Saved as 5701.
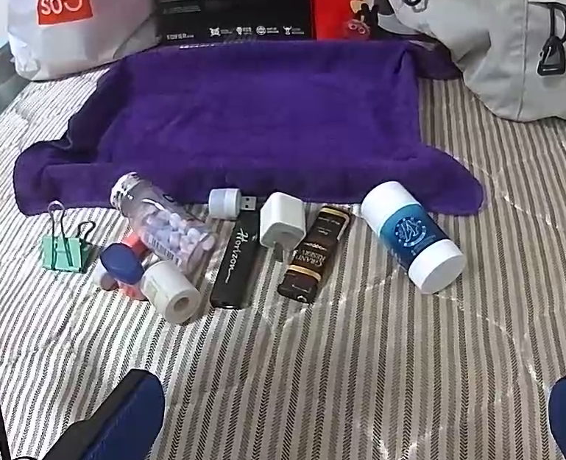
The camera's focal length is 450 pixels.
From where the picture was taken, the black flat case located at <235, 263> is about 302 mm away.
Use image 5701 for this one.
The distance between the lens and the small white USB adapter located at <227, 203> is 331 mm.
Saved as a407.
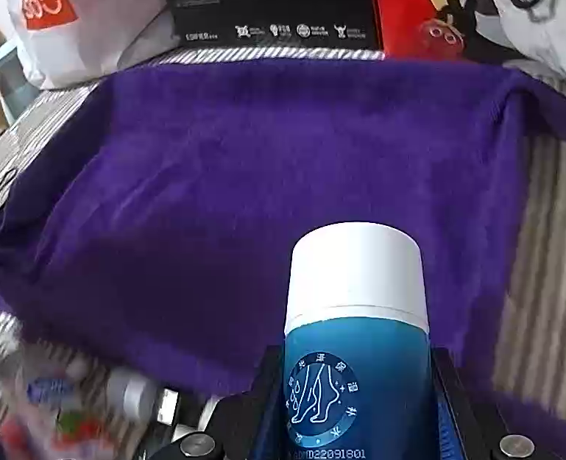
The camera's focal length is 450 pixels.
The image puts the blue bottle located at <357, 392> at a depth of 83 mm.
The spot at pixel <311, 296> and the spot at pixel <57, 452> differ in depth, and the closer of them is the spot at pixel <311, 296>.
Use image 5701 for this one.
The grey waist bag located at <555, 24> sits 307 mm from the camera.
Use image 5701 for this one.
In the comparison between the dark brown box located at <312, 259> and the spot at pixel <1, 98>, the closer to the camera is the dark brown box located at <312, 259>.
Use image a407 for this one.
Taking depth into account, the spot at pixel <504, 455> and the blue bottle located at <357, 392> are 31 mm apart.
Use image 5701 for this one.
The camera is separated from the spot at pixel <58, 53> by 531 mm.
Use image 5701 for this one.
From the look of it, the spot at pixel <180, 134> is 423 mm from the camera.
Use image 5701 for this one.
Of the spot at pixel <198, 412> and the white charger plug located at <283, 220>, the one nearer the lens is the spot at pixel <198, 412>.
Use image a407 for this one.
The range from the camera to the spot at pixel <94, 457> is 173 mm.
